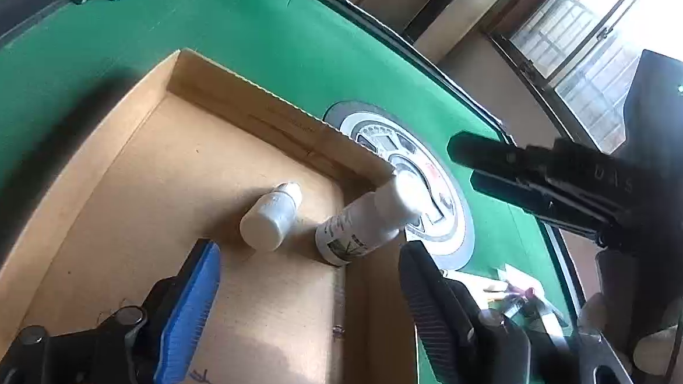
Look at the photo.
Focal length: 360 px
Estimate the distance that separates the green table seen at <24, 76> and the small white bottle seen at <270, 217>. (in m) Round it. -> 0.19 metres
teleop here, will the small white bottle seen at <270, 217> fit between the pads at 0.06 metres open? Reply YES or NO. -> YES
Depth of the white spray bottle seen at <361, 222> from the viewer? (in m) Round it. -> 0.21 metres
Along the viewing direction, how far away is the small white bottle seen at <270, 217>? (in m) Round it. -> 0.19 metres
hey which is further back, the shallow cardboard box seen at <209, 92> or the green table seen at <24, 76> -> the shallow cardboard box
